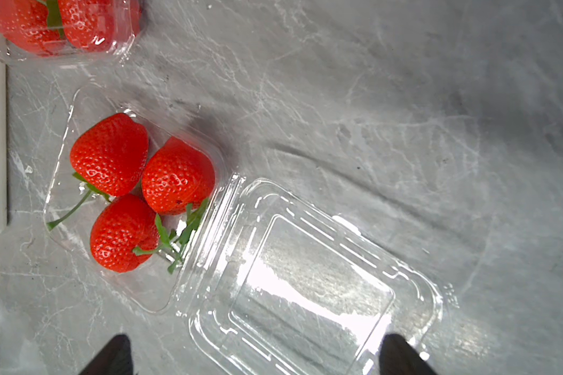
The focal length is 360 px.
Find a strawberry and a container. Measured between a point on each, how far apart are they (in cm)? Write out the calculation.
Strawberry: at (123, 231), depth ≈ 20.3 cm
Container: at (290, 296), depth ≈ 20.2 cm
Offset in the image plane ≈ 10.0 cm
Depth offset = 20.3 - 20.2 = 0.1 cm
Total distance = sqrt(offset in the image plane^2 + depth offset^2) = sqrt(10.0^2 + 0.1^2) = 10.0 cm
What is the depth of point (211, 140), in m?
0.209
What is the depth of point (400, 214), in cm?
17.5
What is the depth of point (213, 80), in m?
0.204
